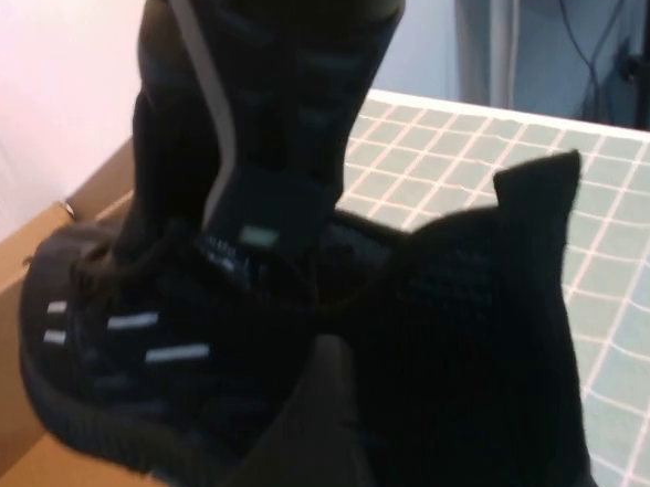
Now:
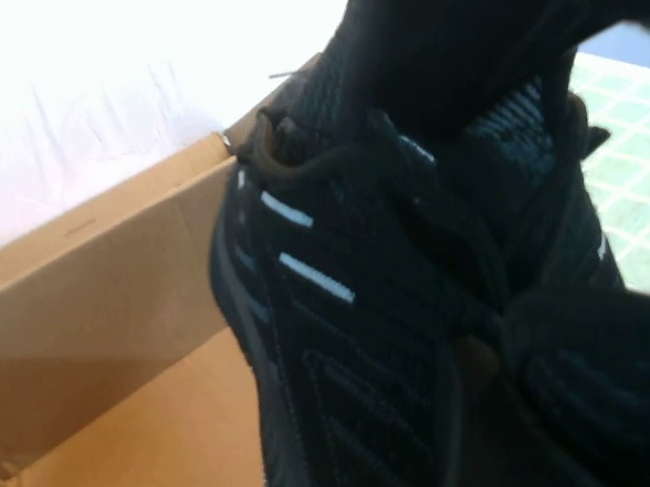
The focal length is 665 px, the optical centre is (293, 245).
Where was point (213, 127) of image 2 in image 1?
[54, 196]
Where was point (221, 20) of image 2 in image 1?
[46, 99]
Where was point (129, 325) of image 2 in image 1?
out of view
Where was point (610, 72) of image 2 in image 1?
[402, 103]
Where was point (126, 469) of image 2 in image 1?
out of view
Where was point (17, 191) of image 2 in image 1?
out of view
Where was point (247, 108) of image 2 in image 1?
[85, 175]
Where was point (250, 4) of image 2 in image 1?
[72, 81]
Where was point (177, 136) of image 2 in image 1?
[18, 212]
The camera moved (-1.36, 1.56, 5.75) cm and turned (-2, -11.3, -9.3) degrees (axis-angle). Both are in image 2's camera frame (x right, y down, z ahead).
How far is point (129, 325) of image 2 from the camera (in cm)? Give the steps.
Match in image 1: out of view, so can't triangulate
Depth ≈ 45.5 cm
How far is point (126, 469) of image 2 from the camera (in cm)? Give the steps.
Match in image 1: out of view, so can't triangulate
Depth ≈ 43.5 cm
